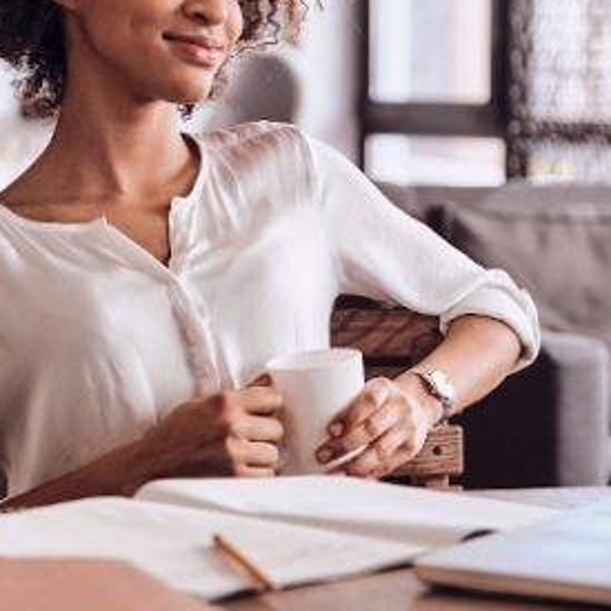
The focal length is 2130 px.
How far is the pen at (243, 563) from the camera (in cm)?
118.3
